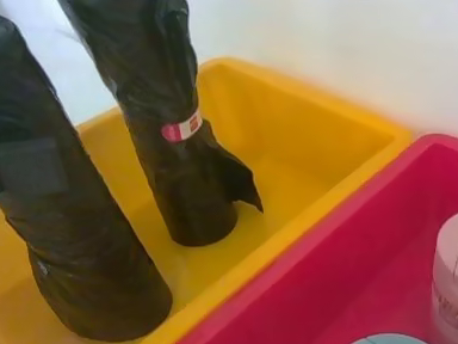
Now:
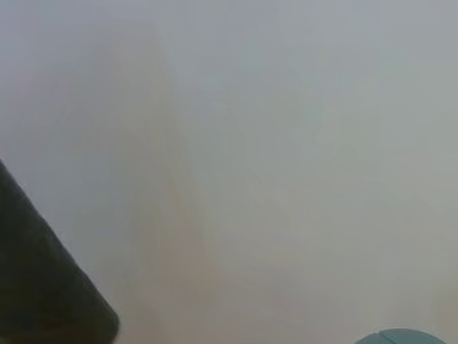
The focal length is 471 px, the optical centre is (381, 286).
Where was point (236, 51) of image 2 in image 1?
out of view
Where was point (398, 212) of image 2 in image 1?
out of view
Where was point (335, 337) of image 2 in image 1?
out of view
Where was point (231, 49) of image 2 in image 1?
out of view
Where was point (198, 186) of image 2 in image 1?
out of view
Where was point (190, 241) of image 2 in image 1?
out of view
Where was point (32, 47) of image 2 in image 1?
out of view
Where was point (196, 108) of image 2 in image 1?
out of view
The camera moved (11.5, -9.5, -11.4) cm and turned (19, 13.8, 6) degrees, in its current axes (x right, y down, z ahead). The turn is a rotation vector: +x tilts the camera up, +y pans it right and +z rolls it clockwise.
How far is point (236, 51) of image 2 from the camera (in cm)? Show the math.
In image 1: out of view, so can't triangulate
Estimated depth ≈ 27.0 cm
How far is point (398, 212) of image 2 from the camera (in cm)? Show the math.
In image 1: out of view, so can't triangulate
Estimated depth ≈ 27.3 cm
